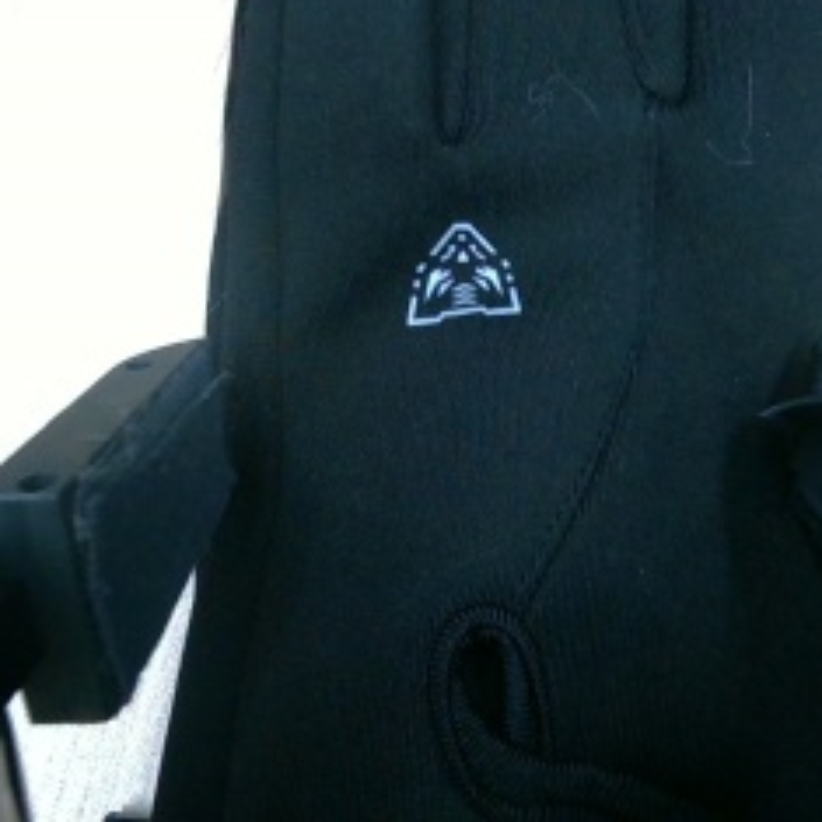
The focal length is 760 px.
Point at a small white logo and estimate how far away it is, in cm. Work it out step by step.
Location: (466, 278)
Edge pixels: (416, 278), (509, 266)
Apparent size = √((509 − 416)² + (278 − 266)²) = 94 px
Real size ≈ 1.2 cm
Depth = focal length × real size ÷ apparent size = 760 × 1.2 ÷ 94 = 9.7 cm
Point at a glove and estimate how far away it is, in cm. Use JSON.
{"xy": [578, 183], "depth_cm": 10.4}
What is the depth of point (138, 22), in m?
0.133
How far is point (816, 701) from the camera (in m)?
0.088
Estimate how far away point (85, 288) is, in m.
0.117
